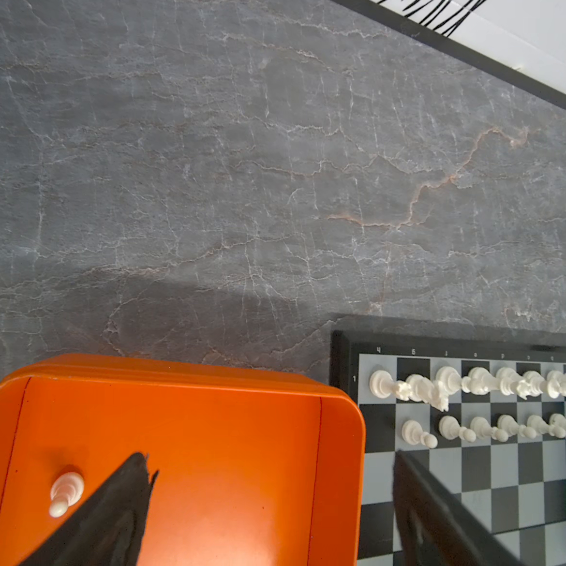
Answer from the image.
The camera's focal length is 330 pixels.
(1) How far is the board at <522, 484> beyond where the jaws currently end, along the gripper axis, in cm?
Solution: Around 10.9 cm forward.
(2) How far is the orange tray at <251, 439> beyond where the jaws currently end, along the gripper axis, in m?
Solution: 0.088 m ahead.
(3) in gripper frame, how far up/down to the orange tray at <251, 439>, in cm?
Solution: It's 9.6 cm down in the gripper's frame.
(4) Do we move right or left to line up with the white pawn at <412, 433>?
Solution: Right for the white pawn at <412, 433>.
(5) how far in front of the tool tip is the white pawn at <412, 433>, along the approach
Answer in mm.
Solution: Looks like 101 mm.
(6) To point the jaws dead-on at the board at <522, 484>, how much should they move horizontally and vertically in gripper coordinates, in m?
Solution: Shift 0.212 m right and 0.176 m down.
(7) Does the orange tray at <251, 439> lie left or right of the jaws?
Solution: Pretty sure it's left.
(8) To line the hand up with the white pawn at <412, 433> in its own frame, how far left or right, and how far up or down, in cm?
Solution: Go 10.2 cm right and 10.7 cm down.
